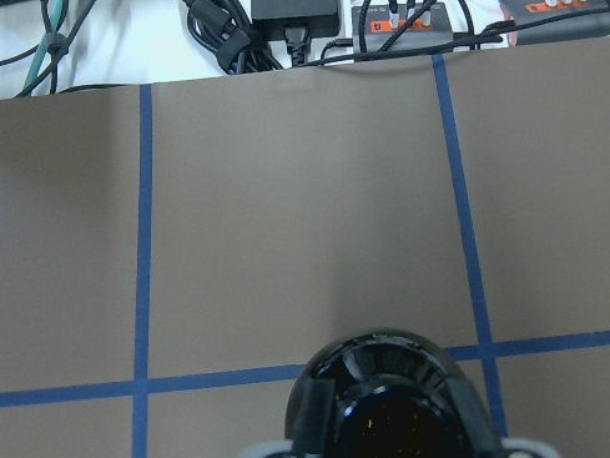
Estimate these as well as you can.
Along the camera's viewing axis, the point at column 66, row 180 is 464 millimetres out.
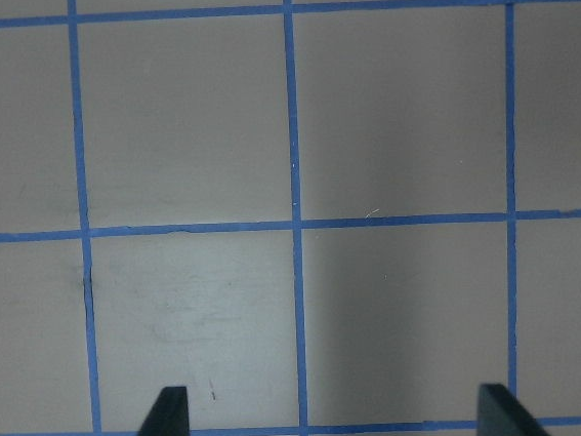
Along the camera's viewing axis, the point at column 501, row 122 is 527 millimetres out.
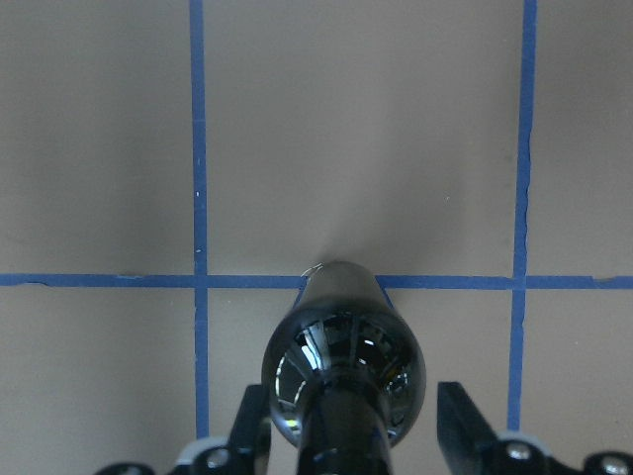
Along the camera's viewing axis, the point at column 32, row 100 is 349 millimetres out.
